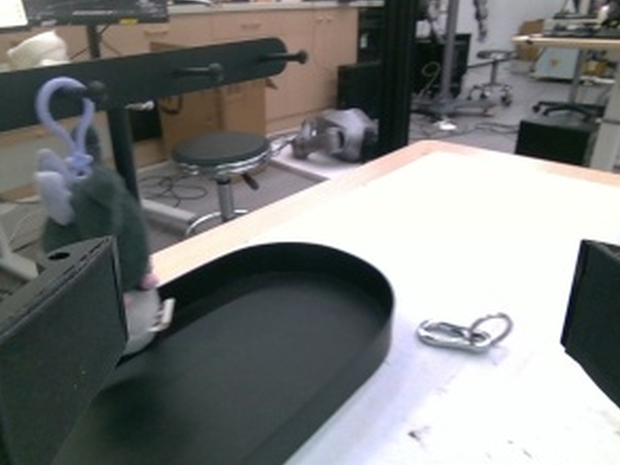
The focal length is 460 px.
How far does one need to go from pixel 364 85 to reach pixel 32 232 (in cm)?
229.7

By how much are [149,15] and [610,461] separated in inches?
76.19

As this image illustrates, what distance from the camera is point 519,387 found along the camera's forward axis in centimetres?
28.9

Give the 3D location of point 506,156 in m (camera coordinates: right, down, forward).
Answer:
(0.317, -0.124, 0.753)

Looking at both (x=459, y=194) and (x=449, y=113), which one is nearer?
(x=459, y=194)

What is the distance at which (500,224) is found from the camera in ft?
1.620

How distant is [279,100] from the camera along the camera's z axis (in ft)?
10.449

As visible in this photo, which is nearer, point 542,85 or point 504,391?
point 504,391

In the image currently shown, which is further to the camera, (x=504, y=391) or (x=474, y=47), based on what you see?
(x=474, y=47)

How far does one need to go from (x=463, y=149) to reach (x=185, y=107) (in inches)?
73.96

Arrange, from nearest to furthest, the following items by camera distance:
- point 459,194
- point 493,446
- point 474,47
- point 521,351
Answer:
point 493,446 → point 521,351 → point 459,194 → point 474,47

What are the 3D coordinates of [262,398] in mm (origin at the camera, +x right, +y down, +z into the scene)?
(-30, 102, 283)

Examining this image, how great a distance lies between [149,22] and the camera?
1752mm

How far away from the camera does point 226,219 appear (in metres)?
1.573

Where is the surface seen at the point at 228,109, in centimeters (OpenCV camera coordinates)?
(-39.8, -59.7, 222.2)

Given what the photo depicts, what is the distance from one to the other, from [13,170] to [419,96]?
2982 mm

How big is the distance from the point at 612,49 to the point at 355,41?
2127 millimetres

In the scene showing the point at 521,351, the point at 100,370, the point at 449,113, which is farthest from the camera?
the point at 449,113

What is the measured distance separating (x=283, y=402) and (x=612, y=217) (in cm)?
42.7

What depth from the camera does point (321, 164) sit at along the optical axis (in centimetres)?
256.9

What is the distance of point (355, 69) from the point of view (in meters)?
3.184

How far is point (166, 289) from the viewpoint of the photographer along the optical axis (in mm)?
342

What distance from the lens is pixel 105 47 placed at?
184.3cm
